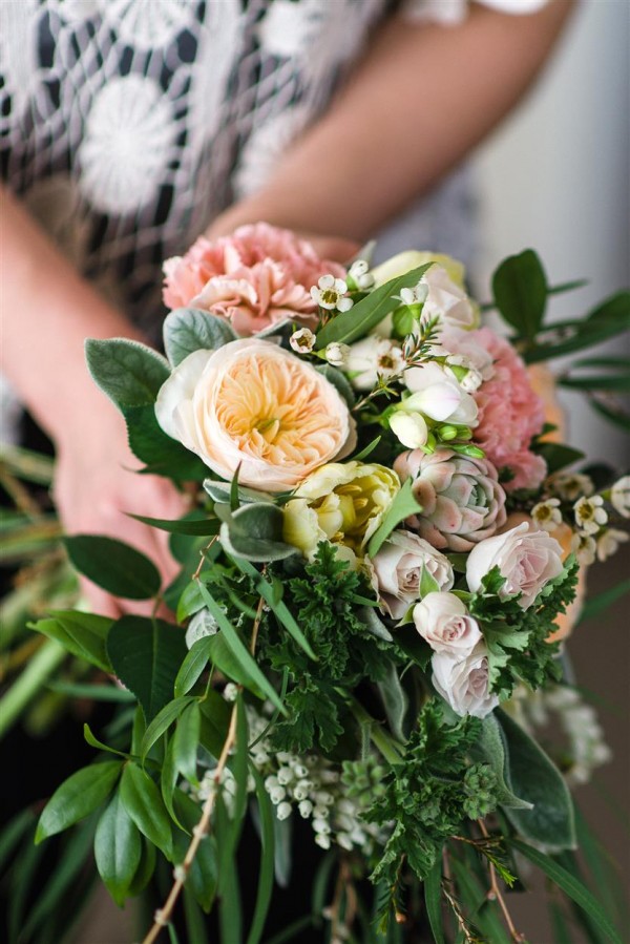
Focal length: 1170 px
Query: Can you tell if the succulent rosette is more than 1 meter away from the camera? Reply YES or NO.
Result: NO
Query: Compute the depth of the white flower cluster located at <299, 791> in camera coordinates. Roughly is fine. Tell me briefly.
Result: Estimated at 0.45 meters.
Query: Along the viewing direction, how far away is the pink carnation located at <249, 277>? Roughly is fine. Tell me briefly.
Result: It's about 0.46 meters away.
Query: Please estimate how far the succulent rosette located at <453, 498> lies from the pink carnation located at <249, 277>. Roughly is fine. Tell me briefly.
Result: Close to 0.12 meters.
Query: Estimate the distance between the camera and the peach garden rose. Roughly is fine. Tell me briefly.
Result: Around 0.43 meters.
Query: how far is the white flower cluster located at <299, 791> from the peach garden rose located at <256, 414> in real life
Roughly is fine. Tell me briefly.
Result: It's about 0.15 meters.
